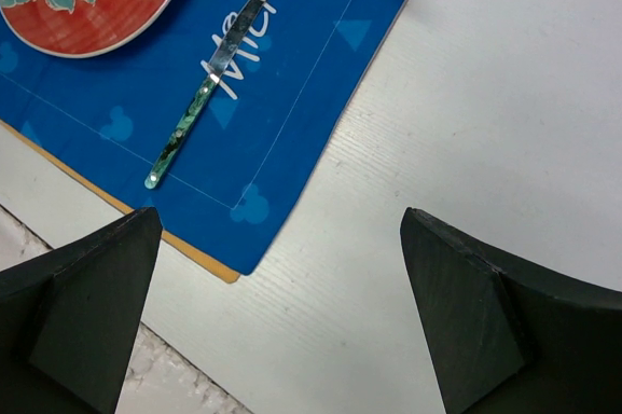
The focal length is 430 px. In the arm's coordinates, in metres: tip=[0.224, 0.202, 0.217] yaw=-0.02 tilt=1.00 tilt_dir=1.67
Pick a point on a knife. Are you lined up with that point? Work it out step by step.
Knife: pixel (230, 44)
Where the gripper would land if lowered vertically: (329, 213)
Error right in the image ≈ -0.088 m
Error up in the image ≈ 0.155 m
Image right, in the arm's axes = (cos(yaw), sin(yaw)) = (cos(-0.02), sin(-0.02)) = (1.000, -0.020)
Image up, in the arm's axes = (-sin(yaw), cos(yaw)) = (0.020, 1.000)
Move = error right × image right + error up × image up = -0.088 × (1.000, -0.020) + 0.155 × (0.020, 1.000) = (-0.085, 0.157) m
Goal = tip + move = (0.224, 0.202) + (-0.085, 0.157) = (0.139, 0.359) m
Distance to move = √((-0.085)² + 0.157²) = 0.179 m
Lined up (within 0.02 m)? 0.179 ≥ 0.02, so no
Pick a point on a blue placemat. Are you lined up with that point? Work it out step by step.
Blue placemat: pixel (105, 113)
Where the gripper would land if lowered vertically: (329, 213)
Error right in the image ≈ -0.214 m
Error up in the image ≈ 0.097 m
Image right, in the arm's axes = (cos(yaw), sin(yaw)) = (cos(-0.02), sin(-0.02)) = (1.000, -0.020)
Image up, in the arm's axes = (-sin(yaw), cos(yaw)) = (0.020, 1.000)
Move = error right × image right + error up × image up = -0.214 × (1.000, -0.020) + 0.097 × (0.020, 1.000) = (-0.212, 0.101) m
Goal = tip + move = (0.224, 0.202) + (-0.212, 0.101) = (0.012, 0.303) m
Distance to move = √((-0.212)² + 0.101²) = 0.235 m
Lined up (within 0.02 m)? 0.235 ≥ 0.02, so no
